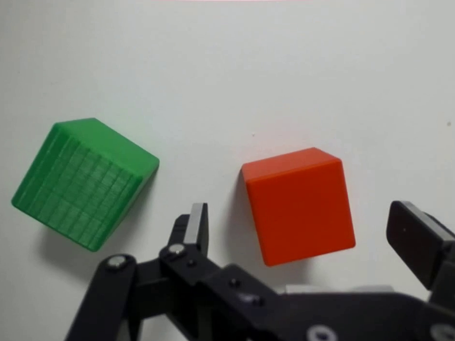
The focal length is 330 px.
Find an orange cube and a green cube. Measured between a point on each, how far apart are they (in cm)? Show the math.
Orange cube: at (304, 215), depth ≈ 16.7 cm
Green cube: at (84, 185), depth ≈ 16.1 cm
Difference in the image plane ≈ 10.9 cm
Depth difference = 16.7 − 16.1 = 0.6 cm
Total distance = √(difference in the image plane² + depth difference²) = √(10.9² + 0.6²) = 10.9 cm
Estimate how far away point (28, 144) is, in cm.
20.7
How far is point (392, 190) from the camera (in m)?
0.22
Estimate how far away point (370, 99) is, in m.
0.21
